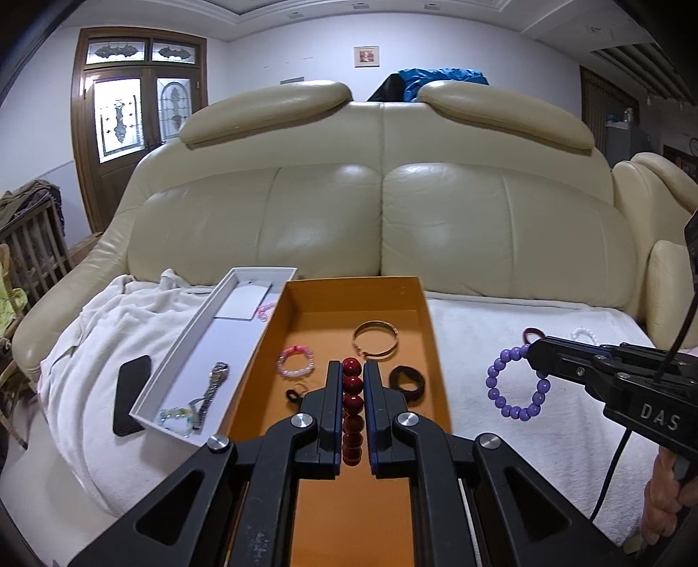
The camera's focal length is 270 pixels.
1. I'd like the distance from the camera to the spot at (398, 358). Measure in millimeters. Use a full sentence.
From where the picture was taken, the spot at (398, 358) is about 336 millimeters away.
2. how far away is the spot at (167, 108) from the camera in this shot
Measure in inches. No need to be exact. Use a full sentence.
Measured from the camera, the spot at (167, 108) is 84 inches away.
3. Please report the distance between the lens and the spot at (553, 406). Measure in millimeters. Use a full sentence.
From the lens, the spot at (553, 406) is about 244 millimeters away.
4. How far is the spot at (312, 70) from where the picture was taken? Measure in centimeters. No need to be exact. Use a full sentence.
The depth of the spot at (312, 70) is 282 centimeters.
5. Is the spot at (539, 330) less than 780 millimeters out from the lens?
Yes.
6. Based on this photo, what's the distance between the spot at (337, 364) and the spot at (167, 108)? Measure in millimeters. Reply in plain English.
Straight-line distance, the spot at (337, 364) to the spot at (167, 108): 3883 millimeters.
